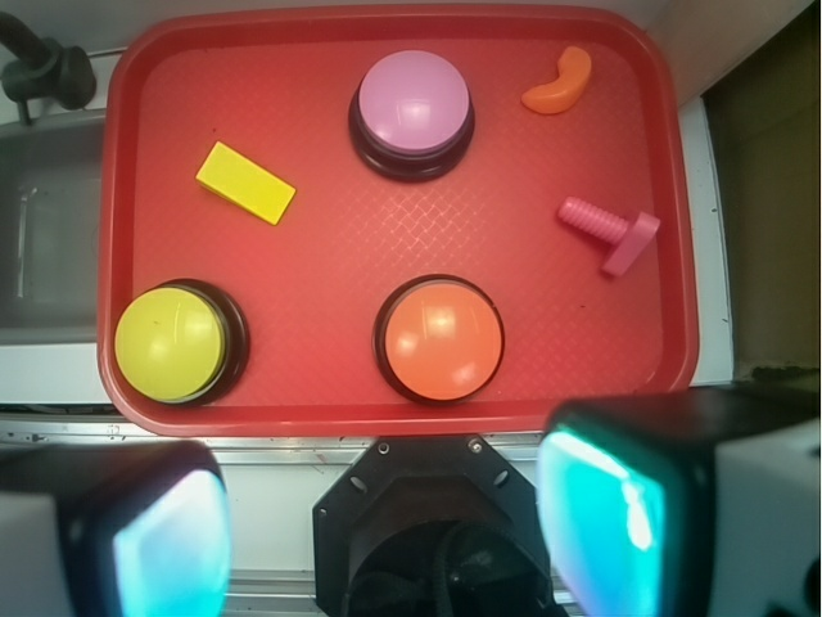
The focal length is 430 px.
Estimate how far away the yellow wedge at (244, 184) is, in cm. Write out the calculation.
Real size ≈ 3.2 cm
Edge pixels: (234, 203), (257, 164)
Size in pixels = sqrt((257 - 234)^2 + (203 - 164)^2) = 45 px
Distance = focal length * real size / size in pixels = 430 * 3.2 / 45 = 30.6 cm
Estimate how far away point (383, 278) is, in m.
0.303
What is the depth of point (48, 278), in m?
0.311
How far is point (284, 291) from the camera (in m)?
0.302
